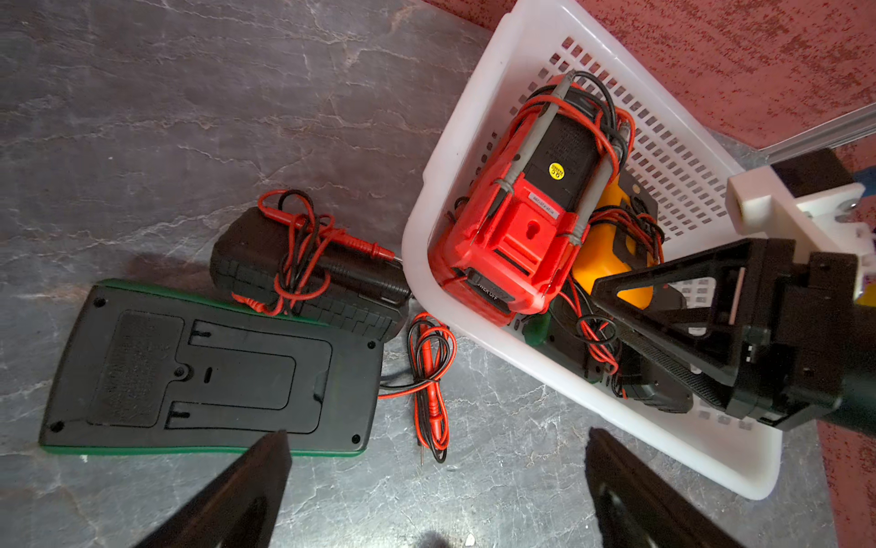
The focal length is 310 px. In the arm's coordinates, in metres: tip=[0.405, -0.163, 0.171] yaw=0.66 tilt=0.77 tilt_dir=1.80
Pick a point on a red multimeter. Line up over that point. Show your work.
Red multimeter: at (522, 228)
Where the gripper would land: (367, 391)
Offset right in the image ≈ 0.083 m
Offset up in the image ≈ 0.097 m
Image right, in the arm's axes = (cos(yaw), sin(yaw)) = (cos(0.66), sin(0.66)) = (0.790, 0.613)
Image up, in the arm's axes = (-sin(yaw), cos(yaw)) = (-0.613, 0.790)
Move = offset right · image right + offset up · image up = 0.083 · (0.790, 0.613) + 0.097 · (-0.613, 0.790) = (0.006, 0.128) m
Target = tip + move = (0.405, -0.163) + (0.006, 0.128) = (0.411, -0.035) m
Length of the move = √(0.006² + 0.128²) = 0.128 m
Lined up before the move (within 0.02 m)? 0.128 ≥ 0.02, so no
